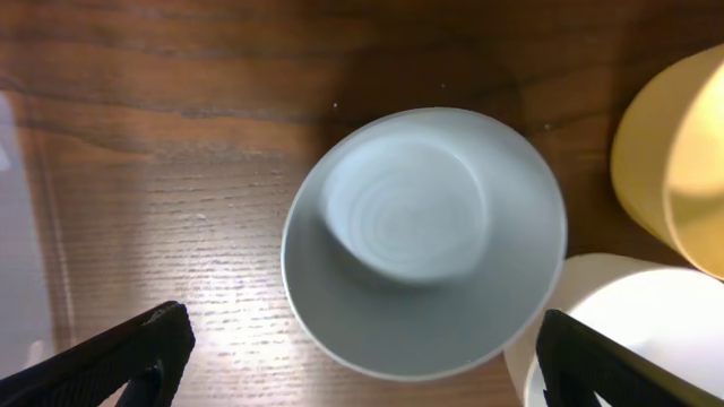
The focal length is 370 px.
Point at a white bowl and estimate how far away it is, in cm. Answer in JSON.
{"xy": [423, 244], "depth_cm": 19.9}
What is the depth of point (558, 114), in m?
0.19
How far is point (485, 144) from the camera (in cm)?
17.1
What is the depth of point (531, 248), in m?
0.17
